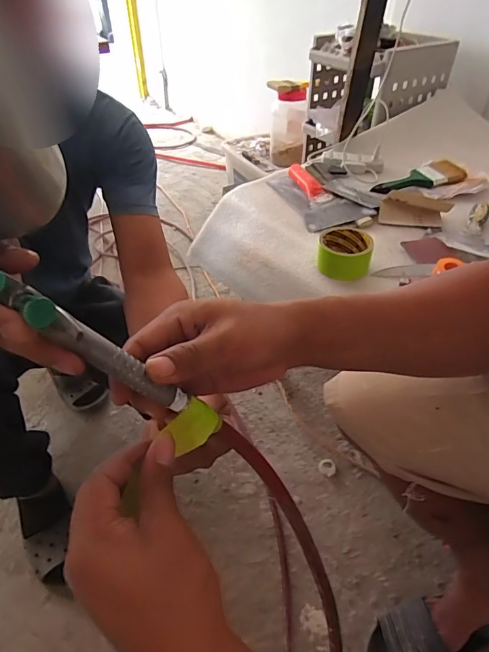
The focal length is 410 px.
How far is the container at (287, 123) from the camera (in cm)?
158.8
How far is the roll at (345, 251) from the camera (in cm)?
68.2
